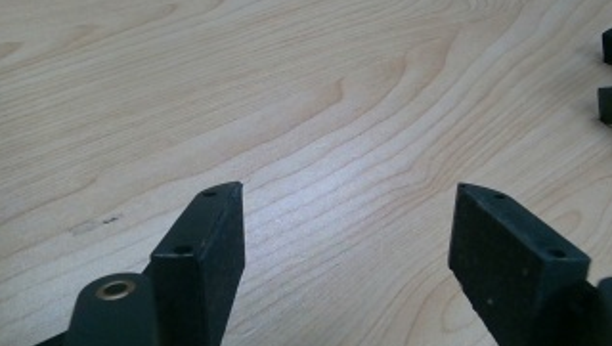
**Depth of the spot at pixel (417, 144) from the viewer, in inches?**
8.4 inches.

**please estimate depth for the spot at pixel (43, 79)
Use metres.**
0.195 metres.

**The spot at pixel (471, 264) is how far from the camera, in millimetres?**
89 millimetres.

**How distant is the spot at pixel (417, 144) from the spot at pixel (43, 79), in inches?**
7.2 inches.

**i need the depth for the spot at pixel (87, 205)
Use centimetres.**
16.1 centimetres.

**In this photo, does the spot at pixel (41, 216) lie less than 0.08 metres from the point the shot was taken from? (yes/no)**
No.

